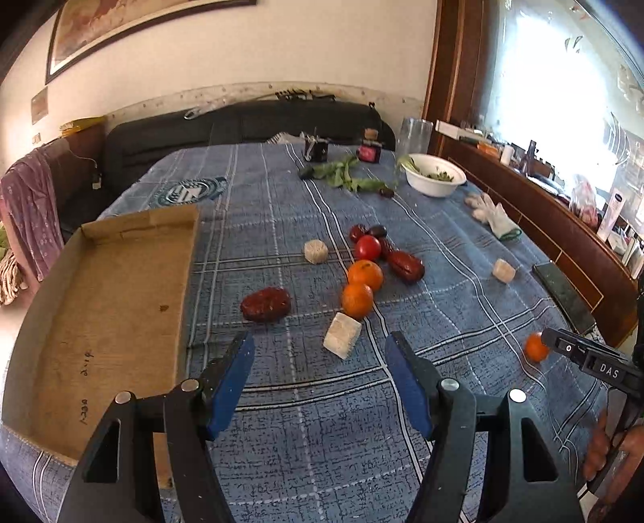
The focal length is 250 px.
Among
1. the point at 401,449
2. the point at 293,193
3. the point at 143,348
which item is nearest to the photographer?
the point at 401,449

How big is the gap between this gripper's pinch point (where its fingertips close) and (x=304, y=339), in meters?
0.07

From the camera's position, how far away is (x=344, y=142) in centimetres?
127.9

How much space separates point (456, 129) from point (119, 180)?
6.128 ft

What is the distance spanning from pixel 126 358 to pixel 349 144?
1.43 meters

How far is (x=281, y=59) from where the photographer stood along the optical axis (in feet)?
3.58

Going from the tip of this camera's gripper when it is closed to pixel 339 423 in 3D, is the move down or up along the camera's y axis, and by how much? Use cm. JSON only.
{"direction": "down", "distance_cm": 7.1}

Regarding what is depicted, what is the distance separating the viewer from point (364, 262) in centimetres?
24.3

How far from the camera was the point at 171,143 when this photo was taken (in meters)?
1.09

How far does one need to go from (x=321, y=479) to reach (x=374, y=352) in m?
0.11

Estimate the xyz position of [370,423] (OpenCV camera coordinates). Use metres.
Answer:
(0.035, 0.107, 0.147)

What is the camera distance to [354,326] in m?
0.18

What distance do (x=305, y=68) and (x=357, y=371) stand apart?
1.65 m

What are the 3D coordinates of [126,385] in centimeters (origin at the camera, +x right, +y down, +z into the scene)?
(-15.4, 9.2, 13.5)

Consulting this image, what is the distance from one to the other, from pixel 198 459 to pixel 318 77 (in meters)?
1.71

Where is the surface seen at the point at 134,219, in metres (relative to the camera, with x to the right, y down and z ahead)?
(-0.251, -0.069, 0.261)

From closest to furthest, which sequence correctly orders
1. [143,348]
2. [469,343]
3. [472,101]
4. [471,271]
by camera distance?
[143,348] → [469,343] → [471,271] → [472,101]

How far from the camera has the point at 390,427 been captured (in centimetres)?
14.5

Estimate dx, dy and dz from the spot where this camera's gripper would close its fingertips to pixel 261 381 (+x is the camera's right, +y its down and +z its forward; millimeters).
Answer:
(-43, 48, 36)

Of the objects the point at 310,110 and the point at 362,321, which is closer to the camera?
the point at 362,321

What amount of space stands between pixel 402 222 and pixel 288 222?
17.6cm

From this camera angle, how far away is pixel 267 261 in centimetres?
27.2

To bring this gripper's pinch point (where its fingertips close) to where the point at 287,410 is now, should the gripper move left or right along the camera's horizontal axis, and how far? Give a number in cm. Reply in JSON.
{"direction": "left", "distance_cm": 2.3}

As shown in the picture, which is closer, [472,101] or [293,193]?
[293,193]

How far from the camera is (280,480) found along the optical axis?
11.2 cm

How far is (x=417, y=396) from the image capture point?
7.1 centimetres

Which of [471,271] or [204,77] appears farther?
[204,77]
